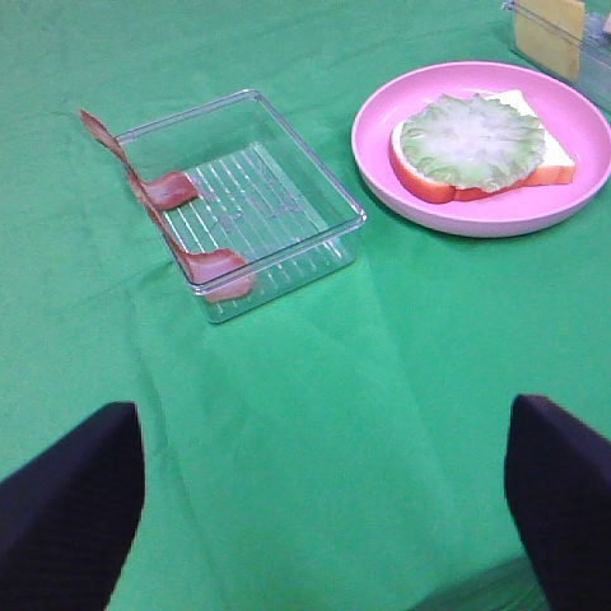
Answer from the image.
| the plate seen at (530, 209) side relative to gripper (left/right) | right |
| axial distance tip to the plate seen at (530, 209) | 38.0cm |
